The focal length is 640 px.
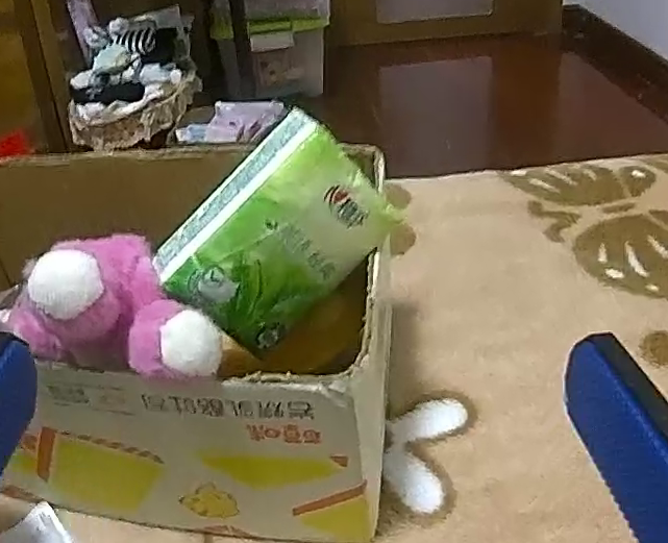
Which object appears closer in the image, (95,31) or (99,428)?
(99,428)

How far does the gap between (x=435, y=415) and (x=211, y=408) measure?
14.0cm

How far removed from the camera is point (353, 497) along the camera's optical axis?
0.23m

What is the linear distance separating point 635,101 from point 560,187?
1415 mm

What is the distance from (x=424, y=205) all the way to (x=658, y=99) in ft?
4.78

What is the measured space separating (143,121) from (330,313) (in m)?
1.13

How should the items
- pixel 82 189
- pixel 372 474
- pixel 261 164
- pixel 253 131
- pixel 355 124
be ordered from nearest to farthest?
pixel 261 164, pixel 372 474, pixel 82 189, pixel 253 131, pixel 355 124

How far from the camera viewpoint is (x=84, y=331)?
182mm

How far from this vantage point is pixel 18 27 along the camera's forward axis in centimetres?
126.0

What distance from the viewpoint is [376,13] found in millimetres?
1967

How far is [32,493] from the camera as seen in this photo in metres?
0.27

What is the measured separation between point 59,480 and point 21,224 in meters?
0.16

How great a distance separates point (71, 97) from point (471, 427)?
1285 mm

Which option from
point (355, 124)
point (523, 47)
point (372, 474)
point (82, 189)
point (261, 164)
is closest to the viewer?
point (261, 164)

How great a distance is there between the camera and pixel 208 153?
310 mm

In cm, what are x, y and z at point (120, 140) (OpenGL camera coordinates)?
(-44.2, 26.3, -126.0)

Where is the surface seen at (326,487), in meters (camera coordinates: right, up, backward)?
(-0.002, -0.080, -0.229)

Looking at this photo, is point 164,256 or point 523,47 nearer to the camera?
point 164,256

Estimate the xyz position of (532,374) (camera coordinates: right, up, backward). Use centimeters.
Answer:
(10.1, -5.5, -31.7)

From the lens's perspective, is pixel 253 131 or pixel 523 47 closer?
pixel 253 131

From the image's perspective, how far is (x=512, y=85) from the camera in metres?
1.74

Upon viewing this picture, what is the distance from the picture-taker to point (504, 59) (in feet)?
6.21

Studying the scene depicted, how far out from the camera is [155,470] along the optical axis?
23.5 centimetres
